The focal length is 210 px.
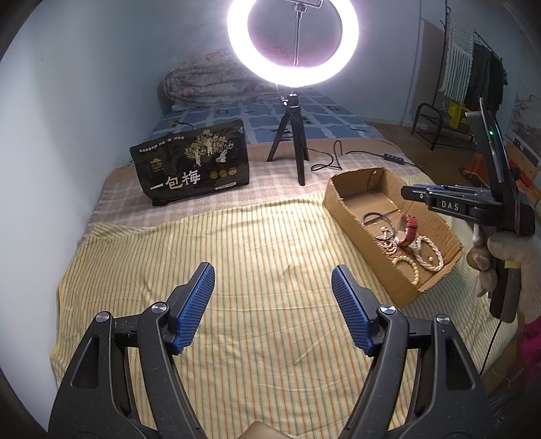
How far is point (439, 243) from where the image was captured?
304mm

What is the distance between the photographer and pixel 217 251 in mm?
334

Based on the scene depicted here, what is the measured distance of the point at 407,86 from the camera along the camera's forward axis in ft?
4.917

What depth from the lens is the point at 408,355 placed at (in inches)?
7.70

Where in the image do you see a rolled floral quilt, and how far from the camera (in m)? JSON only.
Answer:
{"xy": [210, 80], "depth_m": 0.907}

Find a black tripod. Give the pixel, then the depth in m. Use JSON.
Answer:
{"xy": [298, 141], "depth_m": 0.438}

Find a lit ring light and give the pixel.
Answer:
(286, 44)

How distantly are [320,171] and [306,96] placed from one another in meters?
0.916

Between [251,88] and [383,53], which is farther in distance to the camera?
[383,53]

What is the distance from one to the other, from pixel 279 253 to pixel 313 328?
13.3 centimetres

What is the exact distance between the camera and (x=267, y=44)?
289 millimetres

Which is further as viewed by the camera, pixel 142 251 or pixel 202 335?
pixel 142 251

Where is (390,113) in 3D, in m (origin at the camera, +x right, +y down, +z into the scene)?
(1.248, -1.040, 1.736)

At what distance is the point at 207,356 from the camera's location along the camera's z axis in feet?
0.708

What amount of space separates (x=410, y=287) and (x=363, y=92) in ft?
6.378

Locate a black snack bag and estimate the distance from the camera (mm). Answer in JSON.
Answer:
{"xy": [190, 162], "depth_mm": 391}

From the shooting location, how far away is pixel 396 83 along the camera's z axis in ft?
4.877

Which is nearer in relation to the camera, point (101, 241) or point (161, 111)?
point (101, 241)

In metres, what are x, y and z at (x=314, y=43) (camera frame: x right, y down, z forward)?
(0.084, -0.329, 0.298)

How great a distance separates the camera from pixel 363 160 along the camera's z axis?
553 mm

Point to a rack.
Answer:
(438, 84)

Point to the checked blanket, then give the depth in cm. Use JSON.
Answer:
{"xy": [189, 209], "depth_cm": 40.8}

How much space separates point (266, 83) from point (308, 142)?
64.0cm
